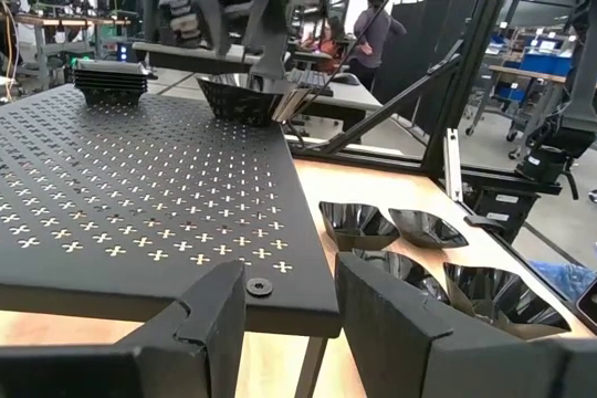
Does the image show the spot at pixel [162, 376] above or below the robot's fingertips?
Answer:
below
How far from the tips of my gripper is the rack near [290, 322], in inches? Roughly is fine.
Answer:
1 inch
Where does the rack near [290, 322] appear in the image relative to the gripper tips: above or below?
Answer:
below
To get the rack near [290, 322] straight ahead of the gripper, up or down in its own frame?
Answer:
down
